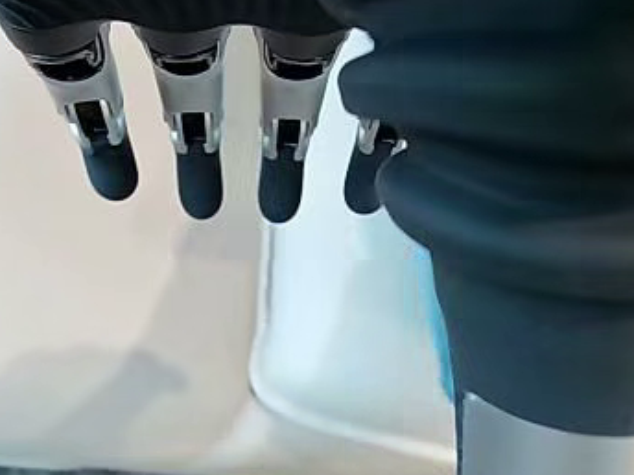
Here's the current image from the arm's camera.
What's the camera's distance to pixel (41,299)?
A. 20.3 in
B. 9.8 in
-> B. 9.8 in
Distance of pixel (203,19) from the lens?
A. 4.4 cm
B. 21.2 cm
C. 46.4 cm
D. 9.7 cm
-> D. 9.7 cm
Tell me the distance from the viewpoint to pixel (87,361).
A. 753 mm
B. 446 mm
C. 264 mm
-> C. 264 mm
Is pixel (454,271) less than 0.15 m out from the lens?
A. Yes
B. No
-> A. Yes
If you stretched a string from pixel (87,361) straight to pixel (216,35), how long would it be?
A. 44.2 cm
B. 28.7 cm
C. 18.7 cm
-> C. 18.7 cm
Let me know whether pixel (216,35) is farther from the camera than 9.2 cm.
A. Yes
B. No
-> A. Yes
